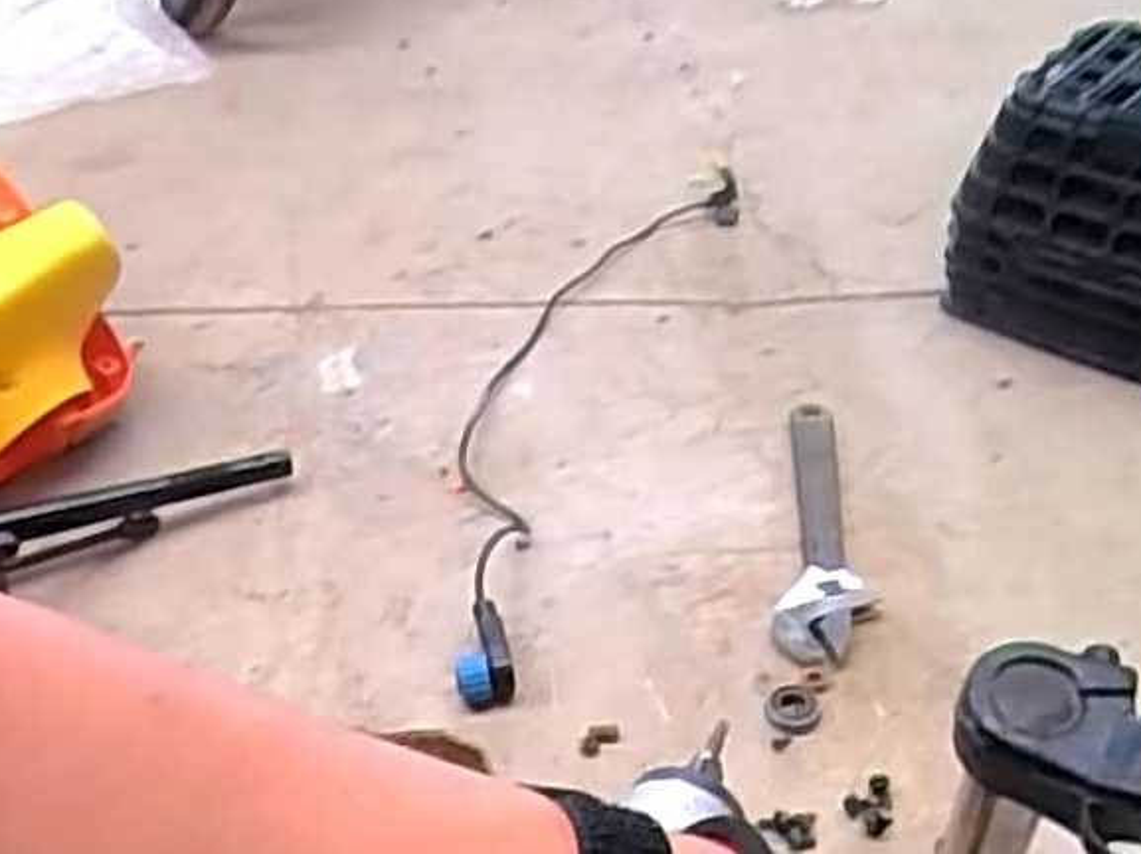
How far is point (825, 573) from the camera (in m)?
0.98
